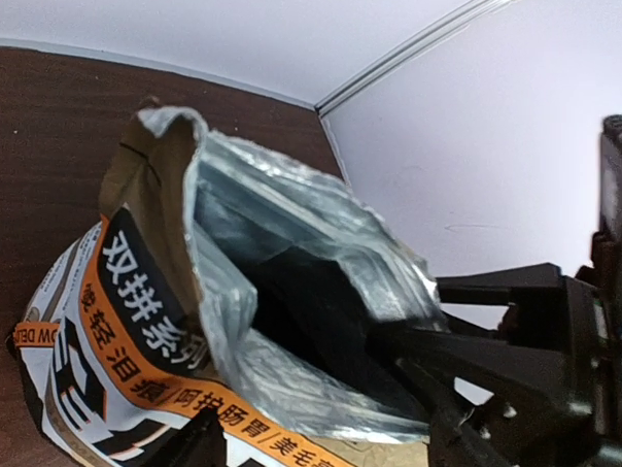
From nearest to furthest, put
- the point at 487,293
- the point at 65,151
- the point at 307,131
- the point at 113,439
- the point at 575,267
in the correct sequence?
the point at 113,439, the point at 487,293, the point at 65,151, the point at 575,267, the point at 307,131

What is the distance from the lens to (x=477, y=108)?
2.001 feet

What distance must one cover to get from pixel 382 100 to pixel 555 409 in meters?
0.75

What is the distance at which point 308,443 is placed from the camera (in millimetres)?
125

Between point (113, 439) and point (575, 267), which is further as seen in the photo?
point (575, 267)

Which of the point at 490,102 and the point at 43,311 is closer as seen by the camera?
the point at 43,311

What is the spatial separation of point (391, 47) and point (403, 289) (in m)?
0.71

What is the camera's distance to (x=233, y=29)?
0.48m

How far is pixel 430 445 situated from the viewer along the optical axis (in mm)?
88

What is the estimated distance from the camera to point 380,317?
126 millimetres

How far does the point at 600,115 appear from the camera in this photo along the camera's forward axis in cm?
45.9

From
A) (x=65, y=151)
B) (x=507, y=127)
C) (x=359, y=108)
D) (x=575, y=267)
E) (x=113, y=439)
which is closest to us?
(x=113, y=439)

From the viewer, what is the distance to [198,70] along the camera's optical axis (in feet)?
1.77

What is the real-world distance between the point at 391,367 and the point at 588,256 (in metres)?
0.60

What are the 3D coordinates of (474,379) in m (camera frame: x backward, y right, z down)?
(-0.103, 0.056, 0.050)

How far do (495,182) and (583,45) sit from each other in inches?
13.65

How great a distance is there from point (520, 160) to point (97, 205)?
0.68 meters

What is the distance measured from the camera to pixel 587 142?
48.4 centimetres

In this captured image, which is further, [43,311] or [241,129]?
[241,129]

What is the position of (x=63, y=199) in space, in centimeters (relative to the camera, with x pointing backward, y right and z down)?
(-30.1, -26.1, -3.8)

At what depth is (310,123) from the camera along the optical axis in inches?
28.77

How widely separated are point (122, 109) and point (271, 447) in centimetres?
43.8

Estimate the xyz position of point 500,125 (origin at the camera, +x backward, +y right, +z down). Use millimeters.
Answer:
(-585, 368, -215)
